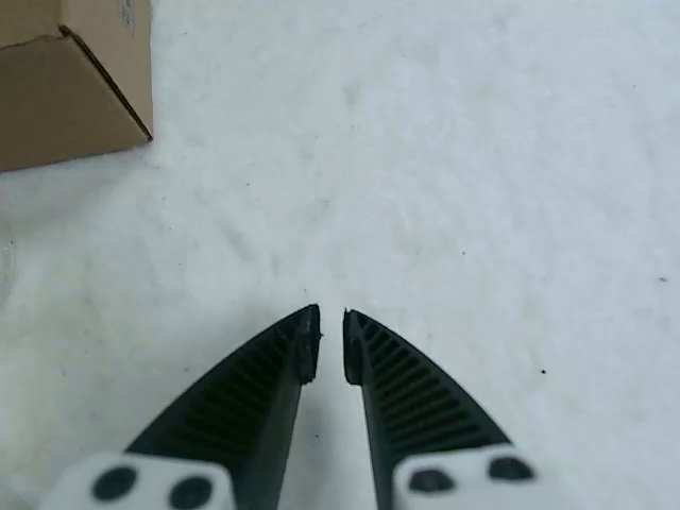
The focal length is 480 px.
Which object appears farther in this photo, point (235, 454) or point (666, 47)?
point (666, 47)

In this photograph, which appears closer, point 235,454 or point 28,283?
point 235,454

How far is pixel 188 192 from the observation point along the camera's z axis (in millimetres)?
178

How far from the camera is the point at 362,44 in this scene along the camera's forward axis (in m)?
0.19

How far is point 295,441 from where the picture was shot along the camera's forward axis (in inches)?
5.85

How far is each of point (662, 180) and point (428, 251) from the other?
0.09 metres

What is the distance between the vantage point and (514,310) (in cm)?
15.8

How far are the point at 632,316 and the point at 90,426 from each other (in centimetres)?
17.6

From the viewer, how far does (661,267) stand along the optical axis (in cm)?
16.1

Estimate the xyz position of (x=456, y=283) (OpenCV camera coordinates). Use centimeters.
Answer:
(4.1, 1.2, 16.2)

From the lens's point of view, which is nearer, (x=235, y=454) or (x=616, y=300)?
(x=235, y=454)

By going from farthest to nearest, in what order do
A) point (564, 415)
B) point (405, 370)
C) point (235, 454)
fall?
point (564, 415), point (405, 370), point (235, 454)

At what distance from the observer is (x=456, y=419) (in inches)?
3.55

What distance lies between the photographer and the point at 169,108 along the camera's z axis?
190mm

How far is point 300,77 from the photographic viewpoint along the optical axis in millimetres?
190

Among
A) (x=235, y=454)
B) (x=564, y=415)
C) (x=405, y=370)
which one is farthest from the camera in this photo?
(x=564, y=415)

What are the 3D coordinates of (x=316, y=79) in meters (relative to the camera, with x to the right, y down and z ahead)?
(-0.007, -0.066, 0.189)

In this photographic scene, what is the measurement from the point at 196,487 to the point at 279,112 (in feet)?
0.47

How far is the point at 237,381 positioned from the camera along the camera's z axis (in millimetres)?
102

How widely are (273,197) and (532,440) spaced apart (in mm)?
115

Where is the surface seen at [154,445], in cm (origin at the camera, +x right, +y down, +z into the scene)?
(-3.1, 3.4, 8.3)

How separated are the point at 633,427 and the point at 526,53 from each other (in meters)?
0.14
